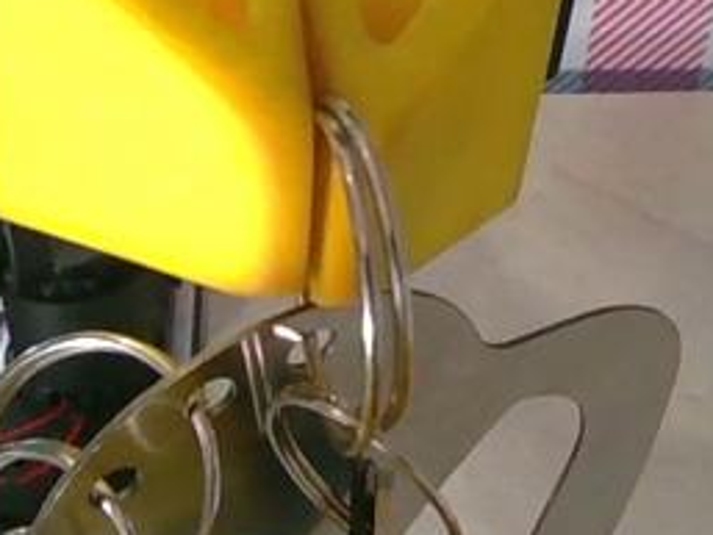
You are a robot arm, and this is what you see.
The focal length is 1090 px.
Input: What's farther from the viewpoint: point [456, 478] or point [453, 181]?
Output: point [456, 478]
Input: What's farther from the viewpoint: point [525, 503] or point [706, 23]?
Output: point [706, 23]
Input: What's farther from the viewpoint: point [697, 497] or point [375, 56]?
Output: point [697, 497]
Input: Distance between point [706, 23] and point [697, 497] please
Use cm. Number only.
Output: 42.7
